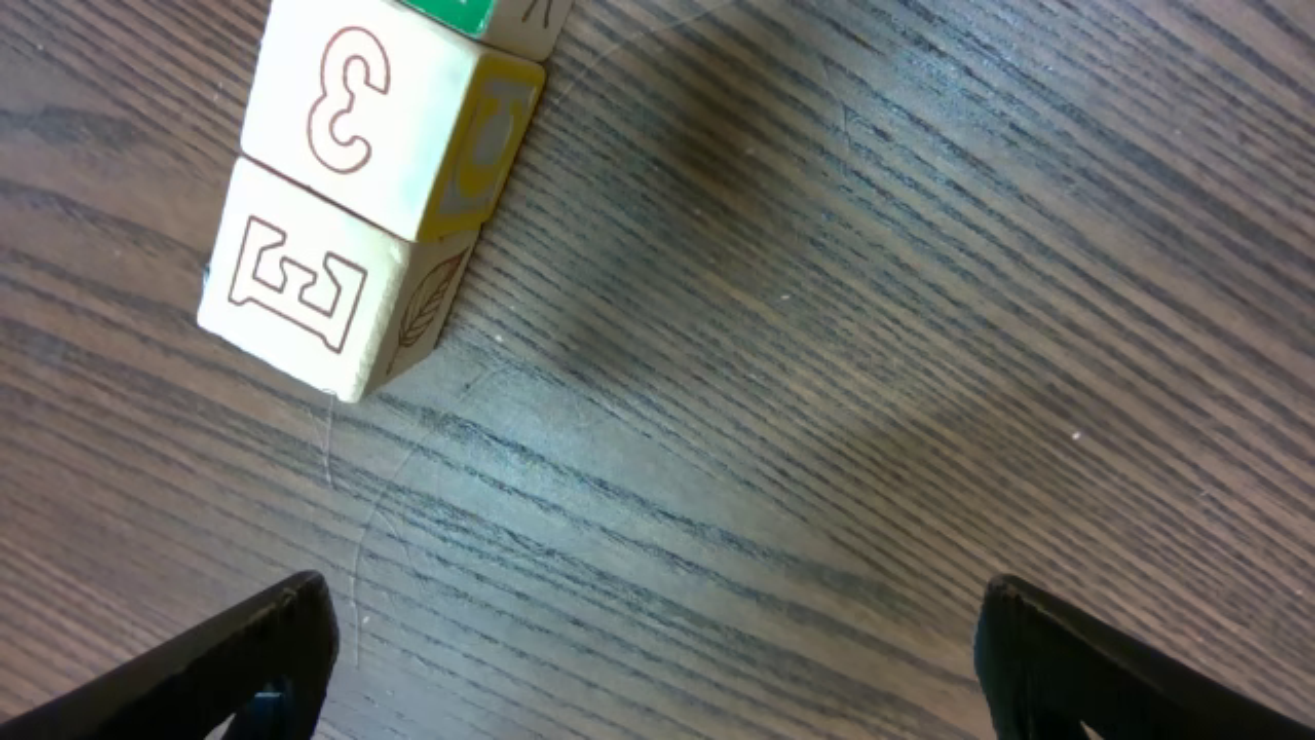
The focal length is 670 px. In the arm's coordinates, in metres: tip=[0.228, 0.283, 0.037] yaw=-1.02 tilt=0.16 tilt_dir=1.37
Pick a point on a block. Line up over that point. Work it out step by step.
Block: pixel (325, 297)
Where the gripper would land: (677, 469)
Gap right in the picture ≈ -0.053 m
Gap up in the picture ≈ 0.041 m
Picture right, in the arm's axes = (cos(yaw), sin(yaw)) = (cos(-1.02), sin(-1.02)) = (0.523, -0.852)
Picture up, in the arm's axes = (-sin(yaw), cos(yaw)) = (0.852, 0.523)
Move = gap right × picture right + gap up × picture up = -0.053 × (0.523, -0.852) + 0.041 × (0.852, 0.523) = (0.007, 0.067) m
Target = tip + move = (0.228, 0.283) + (0.007, 0.067) = (0.235, 0.350) m
Distance to move = √(0.007² + 0.067²) = 0.067 m
Lined up to begin with (within 0.02 m)? 0.067 ≥ 0.02, so no
